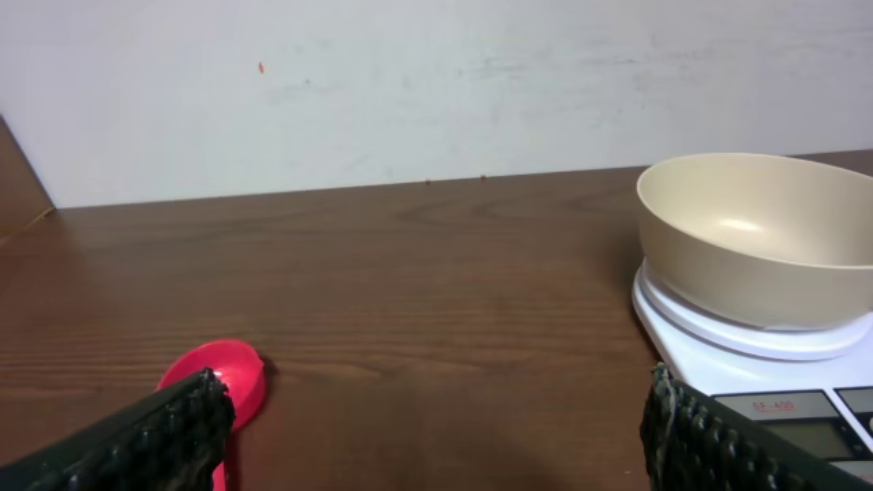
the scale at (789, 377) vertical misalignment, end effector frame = 115 mm down
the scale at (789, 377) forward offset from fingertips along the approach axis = 132 mm
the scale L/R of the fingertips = Right
